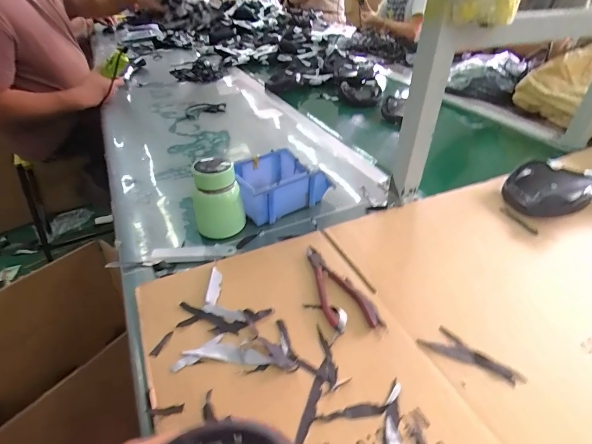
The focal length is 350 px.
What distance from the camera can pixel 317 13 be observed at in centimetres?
210.9

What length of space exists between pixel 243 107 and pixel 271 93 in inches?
8.50

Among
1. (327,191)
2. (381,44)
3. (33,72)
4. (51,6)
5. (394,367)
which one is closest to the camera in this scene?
(394,367)

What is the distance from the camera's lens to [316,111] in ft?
4.06

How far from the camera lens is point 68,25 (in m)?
1.24

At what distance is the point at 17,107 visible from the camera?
1.03 metres

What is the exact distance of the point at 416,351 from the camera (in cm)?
41.0

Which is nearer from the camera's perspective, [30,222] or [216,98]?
[216,98]

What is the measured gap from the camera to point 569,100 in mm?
976

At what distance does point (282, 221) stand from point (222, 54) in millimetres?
1116

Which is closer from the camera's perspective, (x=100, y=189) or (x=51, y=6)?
(x=51, y=6)

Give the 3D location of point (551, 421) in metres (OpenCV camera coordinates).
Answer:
(0.255, 0.200, 0.349)

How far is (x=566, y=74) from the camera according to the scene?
3.192 feet

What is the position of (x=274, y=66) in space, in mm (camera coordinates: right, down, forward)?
(-91, -664, 1489)

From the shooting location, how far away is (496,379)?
38.5 centimetres

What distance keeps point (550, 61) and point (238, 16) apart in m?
1.46

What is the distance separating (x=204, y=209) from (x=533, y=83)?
1016 mm

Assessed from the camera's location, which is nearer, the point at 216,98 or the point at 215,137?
the point at 215,137

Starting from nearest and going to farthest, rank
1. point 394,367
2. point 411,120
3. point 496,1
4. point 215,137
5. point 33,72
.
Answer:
1. point 394,367
2. point 496,1
3. point 411,120
4. point 215,137
5. point 33,72

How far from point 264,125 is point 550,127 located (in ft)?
2.81

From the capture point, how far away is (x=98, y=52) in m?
1.90

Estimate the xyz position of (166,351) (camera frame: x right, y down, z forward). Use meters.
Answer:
(-0.152, 0.152, 0.408)

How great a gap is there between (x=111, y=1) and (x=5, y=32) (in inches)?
18.07
